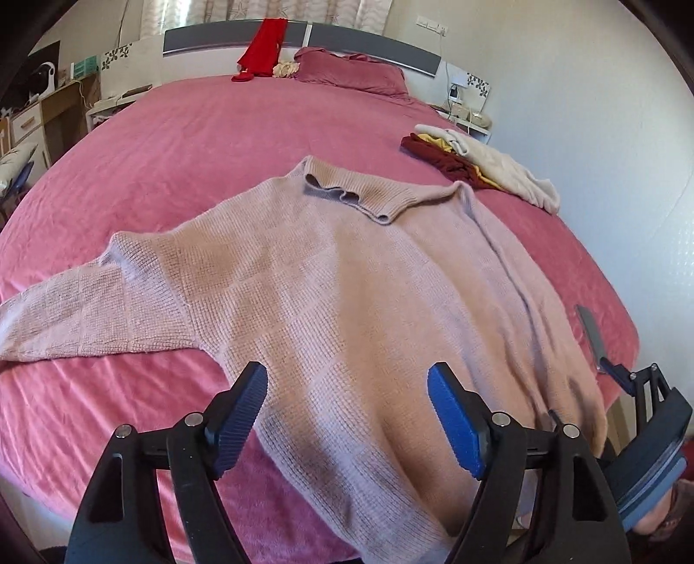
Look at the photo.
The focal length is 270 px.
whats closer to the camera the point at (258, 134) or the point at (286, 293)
point at (286, 293)

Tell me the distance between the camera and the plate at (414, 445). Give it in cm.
plate not visible

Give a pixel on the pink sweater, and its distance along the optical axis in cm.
(347, 282), 26.6 centimeters

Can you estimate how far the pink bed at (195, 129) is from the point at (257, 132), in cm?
16.1

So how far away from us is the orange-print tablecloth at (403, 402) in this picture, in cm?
not in the image

